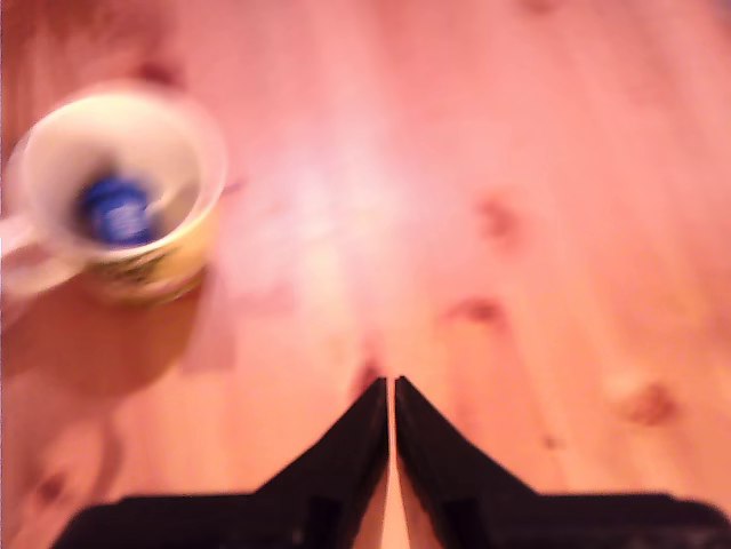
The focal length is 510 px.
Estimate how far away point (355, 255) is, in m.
0.338
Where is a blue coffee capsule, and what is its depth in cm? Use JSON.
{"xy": [115, 203], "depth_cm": 27.1}
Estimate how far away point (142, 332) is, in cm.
29.0
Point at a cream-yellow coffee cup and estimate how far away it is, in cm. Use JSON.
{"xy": [143, 130], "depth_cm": 25.3}
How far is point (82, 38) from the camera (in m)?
0.366
